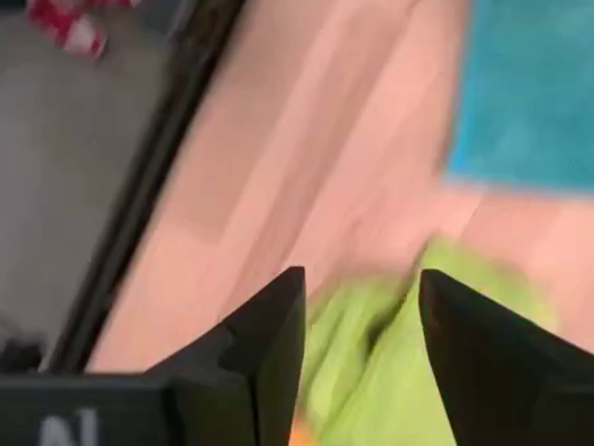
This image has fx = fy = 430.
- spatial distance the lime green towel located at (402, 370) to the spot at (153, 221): 19.3 cm.
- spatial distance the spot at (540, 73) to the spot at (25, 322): 142.6 cm.
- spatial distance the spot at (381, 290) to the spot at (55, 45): 117.1 cm.
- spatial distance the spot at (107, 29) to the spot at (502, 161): 110.2 cm.
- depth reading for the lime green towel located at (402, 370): 26.9 cm.
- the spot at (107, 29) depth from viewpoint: 108.0 cm.
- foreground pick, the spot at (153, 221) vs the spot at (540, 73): The spot at (540, 73).
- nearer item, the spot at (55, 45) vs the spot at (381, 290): The spot at (381, 290).
